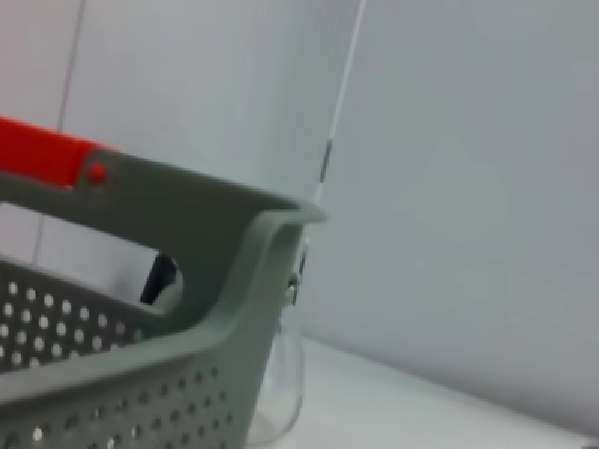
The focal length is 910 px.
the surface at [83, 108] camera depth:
59 centimeters.
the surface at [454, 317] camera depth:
88 centimeters.
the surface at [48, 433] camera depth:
22 centimeters.
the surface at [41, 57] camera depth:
54 centimeters.
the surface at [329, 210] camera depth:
92 centimeters.
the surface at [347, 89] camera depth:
91 centimeters.
